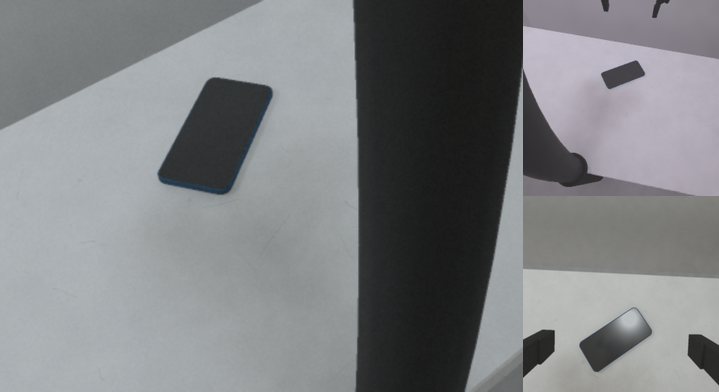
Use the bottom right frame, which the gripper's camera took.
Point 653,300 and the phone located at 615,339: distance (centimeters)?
13.0 cm.
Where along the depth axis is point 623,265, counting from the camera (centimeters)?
126.4 cm.
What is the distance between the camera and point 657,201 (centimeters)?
66.1 cm.
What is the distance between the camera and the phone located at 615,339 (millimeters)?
390 mm.
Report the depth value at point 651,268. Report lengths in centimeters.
130.0 cm.
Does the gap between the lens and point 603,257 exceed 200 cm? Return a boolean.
False
